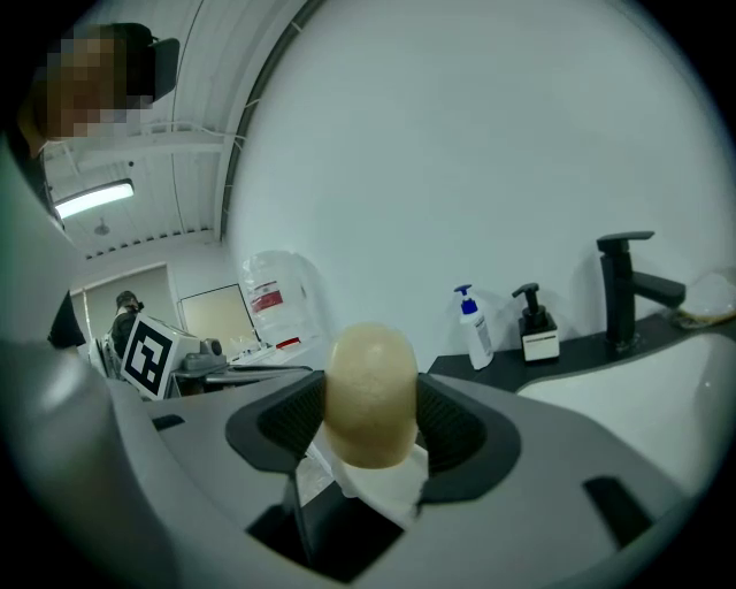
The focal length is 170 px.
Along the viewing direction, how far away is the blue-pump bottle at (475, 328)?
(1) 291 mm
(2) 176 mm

(1) 291 mm

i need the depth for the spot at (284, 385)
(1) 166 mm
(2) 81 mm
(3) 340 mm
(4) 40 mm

(2) 81 mm

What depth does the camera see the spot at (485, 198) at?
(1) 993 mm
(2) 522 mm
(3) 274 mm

(3) 274 mm

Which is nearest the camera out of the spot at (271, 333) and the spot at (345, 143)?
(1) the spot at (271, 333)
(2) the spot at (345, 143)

(2) the spot at (345, 143)

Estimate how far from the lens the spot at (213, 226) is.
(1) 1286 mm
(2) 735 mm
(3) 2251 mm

(3) 2251 mm

